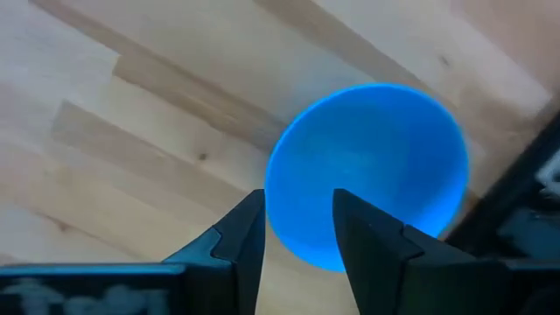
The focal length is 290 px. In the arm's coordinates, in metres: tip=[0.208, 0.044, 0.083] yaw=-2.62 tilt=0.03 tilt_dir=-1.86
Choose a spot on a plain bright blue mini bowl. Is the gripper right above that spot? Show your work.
Plain bright blue mini bowl: at (372, 171)
Going straight down, the gripper lands at: (291, 141)
Offset right in the image ≈ 0.060 m
Offset up in the image ≈ -0.024 m
Image right, in the arm's axes = (cos(yaw), sin(yaw)) = (cos(-2.62), sin(-2.62)) = (-0.867, -0.498)
Image up, in the arm's axes = (-sin(yaw), cos(yaw)) = (0.498, -0.867)
Move = offset right · image right + offset up · image up = 0.060 · (-0.867, -0.498) + (-0.024) · (0.498, -0.867) = (-0.064, -0.009) m
Target = tip + move = (0.208, 0.044) + (-0.064, -0.009) = (0.144, 0.035) m
Length of the move = √((-0.064)² + (-0.009)²) = 0.065 m
Lined up (within 0.02 m)? 0.065 ≥ 0.02, so no
